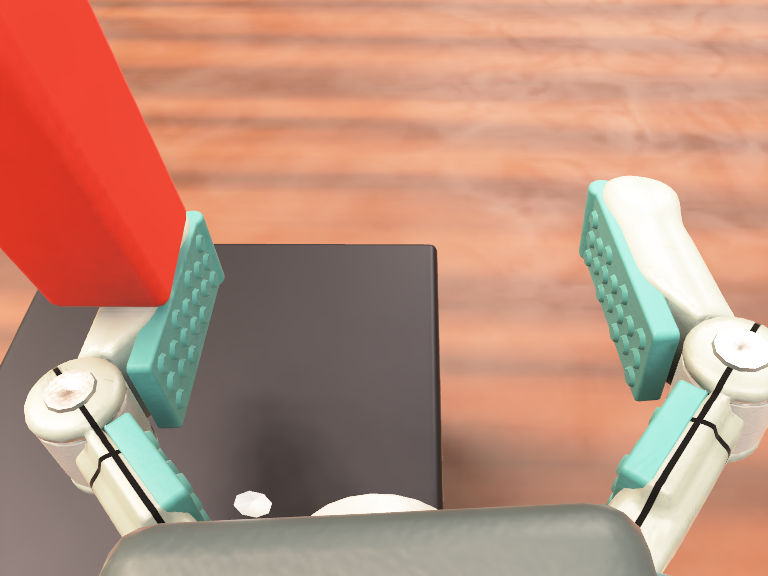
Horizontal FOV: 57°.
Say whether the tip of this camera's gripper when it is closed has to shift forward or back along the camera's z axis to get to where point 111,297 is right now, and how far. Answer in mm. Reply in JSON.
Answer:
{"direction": "back", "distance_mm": 22}

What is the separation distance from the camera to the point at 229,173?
1.096 feet

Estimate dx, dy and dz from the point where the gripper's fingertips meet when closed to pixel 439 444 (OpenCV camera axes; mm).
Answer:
(9, 40, 22)

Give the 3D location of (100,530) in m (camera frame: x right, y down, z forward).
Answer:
(-0.053, 0.045, 0.131)

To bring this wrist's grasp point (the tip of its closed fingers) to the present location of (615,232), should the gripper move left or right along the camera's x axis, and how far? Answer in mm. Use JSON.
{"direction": "right", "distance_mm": 33}

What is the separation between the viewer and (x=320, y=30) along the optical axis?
0.425 m

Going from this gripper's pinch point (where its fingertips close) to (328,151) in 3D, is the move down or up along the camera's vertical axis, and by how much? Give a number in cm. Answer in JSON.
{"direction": "up", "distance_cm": 5.8}

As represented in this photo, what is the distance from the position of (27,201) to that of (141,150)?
16 mm

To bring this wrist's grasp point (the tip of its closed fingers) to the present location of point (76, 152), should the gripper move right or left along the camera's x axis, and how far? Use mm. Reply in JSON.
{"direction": "left", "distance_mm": 34}

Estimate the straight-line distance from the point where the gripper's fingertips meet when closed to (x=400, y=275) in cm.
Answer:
5.3

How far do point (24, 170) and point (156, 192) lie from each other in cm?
2.2

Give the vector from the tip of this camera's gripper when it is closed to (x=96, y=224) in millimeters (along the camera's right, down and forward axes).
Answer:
(-36, 1, -37)

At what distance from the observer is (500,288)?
11.01 inches

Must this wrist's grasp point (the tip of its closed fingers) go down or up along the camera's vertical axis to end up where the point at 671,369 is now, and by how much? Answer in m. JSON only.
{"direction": "down", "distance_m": 0.020}

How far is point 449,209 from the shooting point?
31.2 cm

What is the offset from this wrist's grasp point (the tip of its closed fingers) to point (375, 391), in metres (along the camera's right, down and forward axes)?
(-0.004, 0.031, 0.030)

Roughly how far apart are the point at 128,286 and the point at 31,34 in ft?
0.127

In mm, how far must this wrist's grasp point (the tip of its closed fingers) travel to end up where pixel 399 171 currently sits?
217

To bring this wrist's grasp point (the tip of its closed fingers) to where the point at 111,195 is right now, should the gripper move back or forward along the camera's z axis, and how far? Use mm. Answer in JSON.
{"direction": "back", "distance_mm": 39}

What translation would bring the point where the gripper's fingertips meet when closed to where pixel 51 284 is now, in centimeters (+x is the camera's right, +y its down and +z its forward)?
(-4.7, 0.8, -2.4)
